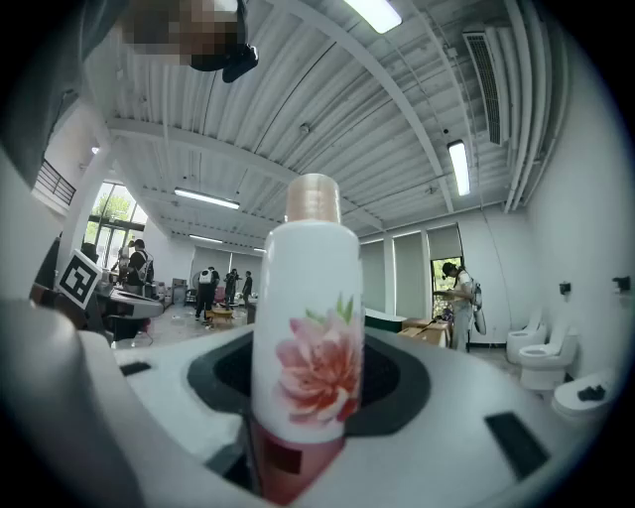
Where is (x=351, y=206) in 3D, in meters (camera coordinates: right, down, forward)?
(0.716, -0.866, 2.724)

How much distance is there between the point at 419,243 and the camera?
3050mm

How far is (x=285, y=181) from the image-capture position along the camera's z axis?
193.3 centimetres

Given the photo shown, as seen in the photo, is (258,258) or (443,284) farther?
(258,258)

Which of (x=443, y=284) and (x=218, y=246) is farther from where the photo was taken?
(x=218, y=246)

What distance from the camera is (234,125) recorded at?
123.2 cm

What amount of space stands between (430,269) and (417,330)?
58.57 inches

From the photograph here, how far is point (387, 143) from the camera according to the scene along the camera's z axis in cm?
138.5

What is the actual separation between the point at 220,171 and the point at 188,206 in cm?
177.7

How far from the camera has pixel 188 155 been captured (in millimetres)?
1485

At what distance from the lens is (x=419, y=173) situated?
1.751 meters

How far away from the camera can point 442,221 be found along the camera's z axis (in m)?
2.640

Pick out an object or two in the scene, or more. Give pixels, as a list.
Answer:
- bottle (308, 337)

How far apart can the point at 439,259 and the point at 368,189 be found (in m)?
2.170

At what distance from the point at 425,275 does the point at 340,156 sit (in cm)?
295.0

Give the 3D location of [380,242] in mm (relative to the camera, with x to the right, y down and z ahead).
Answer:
(1776, -266, 3795)

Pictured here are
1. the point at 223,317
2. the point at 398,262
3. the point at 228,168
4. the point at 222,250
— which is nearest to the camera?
the point at 228,168

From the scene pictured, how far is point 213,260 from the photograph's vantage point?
4939 millimetres
